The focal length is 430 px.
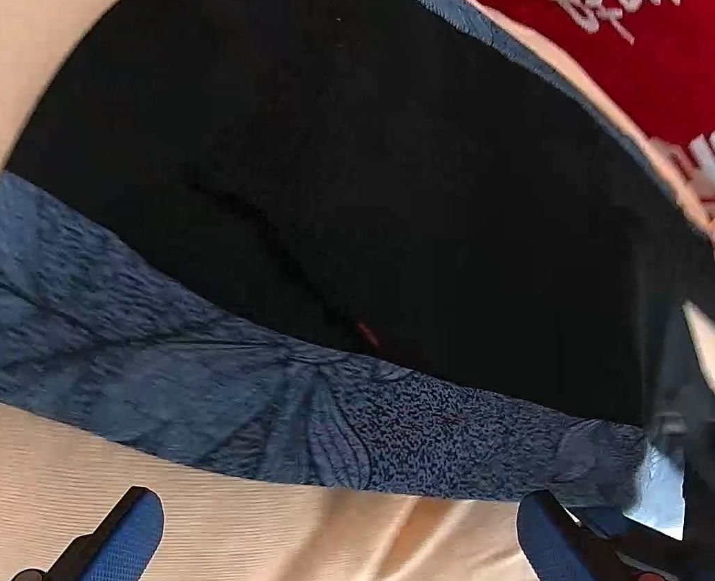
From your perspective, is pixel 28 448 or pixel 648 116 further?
pixel 648 116

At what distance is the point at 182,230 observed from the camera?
115mm

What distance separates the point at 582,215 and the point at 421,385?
0.175 metres

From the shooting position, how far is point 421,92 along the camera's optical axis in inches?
7.66

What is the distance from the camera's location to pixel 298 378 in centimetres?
12.9

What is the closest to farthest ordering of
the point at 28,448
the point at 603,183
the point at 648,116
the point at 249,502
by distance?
the point at 28,448 < the point at 249,502 < the point at 603,183 < the point at 648,116

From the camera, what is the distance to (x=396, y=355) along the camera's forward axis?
14.6cm

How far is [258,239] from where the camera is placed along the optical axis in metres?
0.127

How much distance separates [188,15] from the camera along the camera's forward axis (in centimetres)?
12.9

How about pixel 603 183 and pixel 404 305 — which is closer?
pixel 404 305

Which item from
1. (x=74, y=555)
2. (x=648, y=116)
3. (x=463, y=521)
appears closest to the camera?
(x=74, y=555)

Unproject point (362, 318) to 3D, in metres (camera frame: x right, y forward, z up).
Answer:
(0.002, 0.142, -0.009)

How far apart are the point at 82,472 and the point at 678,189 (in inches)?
25.93

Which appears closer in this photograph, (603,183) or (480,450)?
(480,450)

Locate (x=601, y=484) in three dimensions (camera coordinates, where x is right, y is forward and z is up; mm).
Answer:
(139, 191, -102)

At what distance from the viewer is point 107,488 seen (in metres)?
0.104

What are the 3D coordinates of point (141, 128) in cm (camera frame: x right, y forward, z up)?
(-6.3, 11.1, 5.2)

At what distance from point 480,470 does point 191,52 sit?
19.7 centimetres

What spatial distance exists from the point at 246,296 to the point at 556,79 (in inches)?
13.90

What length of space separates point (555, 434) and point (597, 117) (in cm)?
31.8

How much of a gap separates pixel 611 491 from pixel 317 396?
7.56 inches

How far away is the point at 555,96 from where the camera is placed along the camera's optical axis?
0.989 feet

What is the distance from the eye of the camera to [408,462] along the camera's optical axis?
0.148m
